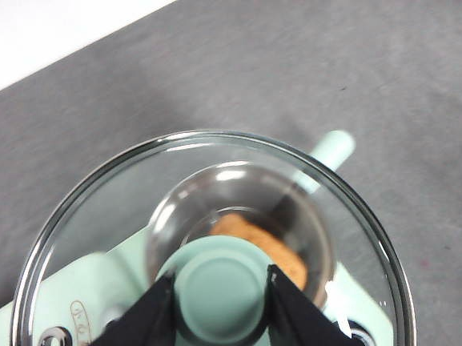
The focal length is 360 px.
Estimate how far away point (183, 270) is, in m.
0.11
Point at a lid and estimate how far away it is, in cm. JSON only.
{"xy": [97, 254], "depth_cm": 34.9}
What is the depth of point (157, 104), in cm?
51.6
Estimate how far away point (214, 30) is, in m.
0.57
